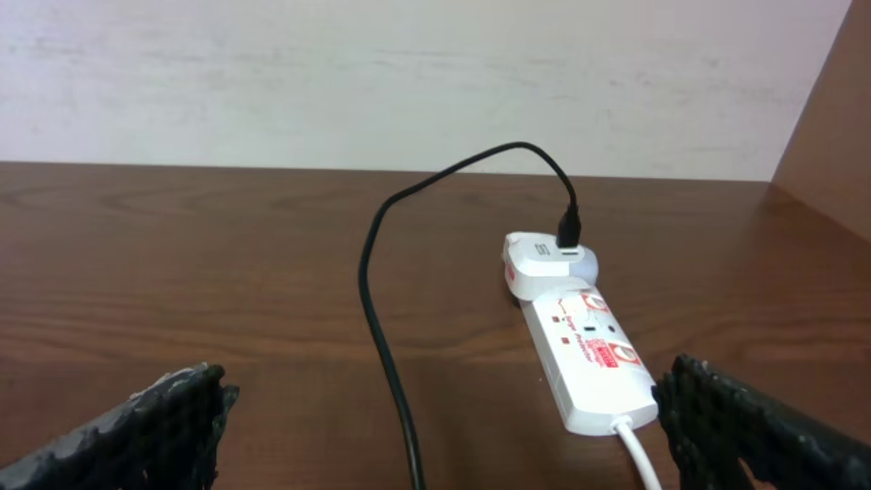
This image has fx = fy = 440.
[request] In which horizontal direction must the socket near (585, 347) be translated to be centred in the frame?
[reply] Left
[request] if the gripper stays where it is, does the charger near (362, 272) have to go left to line up with it? Answer yes or no.
[reply] No
[request] Which vertical direction in the image is the socket near (585, 347) from the charger near (362, 272)? Answer up or down.
[reply] Down
[request] Is 10 in forward too short, in the sense that the gripper's fingertips would stop short of the socket near (585, 347)? Answer yes or no.
[reply] No
